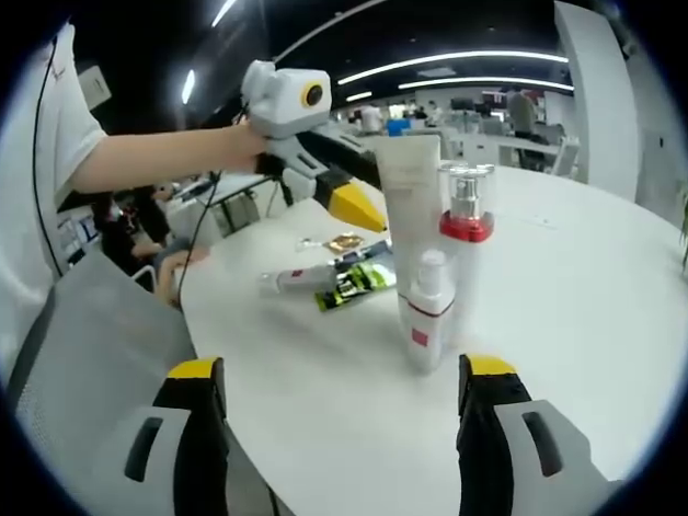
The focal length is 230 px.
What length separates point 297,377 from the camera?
0.211 m

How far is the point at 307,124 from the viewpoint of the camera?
0.204m

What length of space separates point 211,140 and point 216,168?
0.118ft

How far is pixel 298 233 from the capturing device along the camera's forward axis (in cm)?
52.9

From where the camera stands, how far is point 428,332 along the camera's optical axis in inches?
6.06

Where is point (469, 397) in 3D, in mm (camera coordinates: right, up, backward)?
(50, -55, -70)

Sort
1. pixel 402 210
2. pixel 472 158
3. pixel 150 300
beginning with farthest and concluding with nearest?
pixel 472 158 → pixel 150 300 → pixel 402 210

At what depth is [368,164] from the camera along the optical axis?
0.707 ft

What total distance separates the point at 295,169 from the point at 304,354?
0.188 metres

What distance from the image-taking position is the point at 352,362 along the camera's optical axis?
0.713 feet

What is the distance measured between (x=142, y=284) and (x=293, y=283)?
137.8 cm

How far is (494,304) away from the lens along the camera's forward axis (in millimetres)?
233

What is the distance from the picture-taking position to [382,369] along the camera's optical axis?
7.94 inches

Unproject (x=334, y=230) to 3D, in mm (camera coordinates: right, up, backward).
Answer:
(-20, 59, -501)

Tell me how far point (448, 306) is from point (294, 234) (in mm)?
436

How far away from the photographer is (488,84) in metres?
3.216

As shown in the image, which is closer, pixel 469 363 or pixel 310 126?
pixel 469 363

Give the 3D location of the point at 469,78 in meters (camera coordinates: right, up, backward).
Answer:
(2.758, 3.922, -3.371)

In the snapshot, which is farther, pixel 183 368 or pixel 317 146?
pixel 317 146

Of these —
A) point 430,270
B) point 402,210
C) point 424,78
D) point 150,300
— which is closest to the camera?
point 430,270

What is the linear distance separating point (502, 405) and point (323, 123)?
271mm

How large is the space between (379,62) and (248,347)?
550.1 cm

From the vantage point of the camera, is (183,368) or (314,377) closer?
(183,368)
